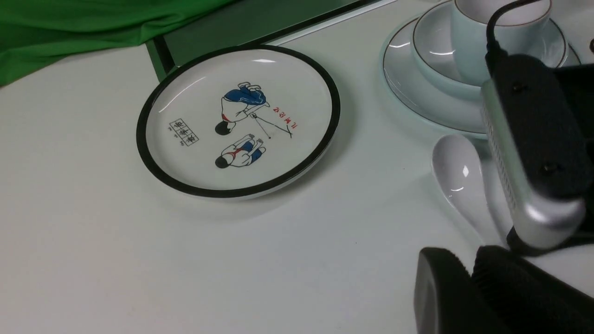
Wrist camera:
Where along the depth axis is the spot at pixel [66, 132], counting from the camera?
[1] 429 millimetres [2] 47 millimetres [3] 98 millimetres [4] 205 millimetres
[1] 429 millimetres
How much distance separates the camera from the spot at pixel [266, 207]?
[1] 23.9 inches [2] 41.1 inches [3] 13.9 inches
[3] 13.9 inches
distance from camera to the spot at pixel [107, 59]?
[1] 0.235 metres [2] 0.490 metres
[2] 0.490 metres
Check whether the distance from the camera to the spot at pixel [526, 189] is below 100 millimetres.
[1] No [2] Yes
[1] No
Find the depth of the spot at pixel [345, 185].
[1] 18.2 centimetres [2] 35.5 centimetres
[2] 35.5 centimetres
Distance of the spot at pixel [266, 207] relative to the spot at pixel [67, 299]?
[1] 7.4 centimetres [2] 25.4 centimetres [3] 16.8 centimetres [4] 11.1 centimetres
[3] 16.8 centimetres
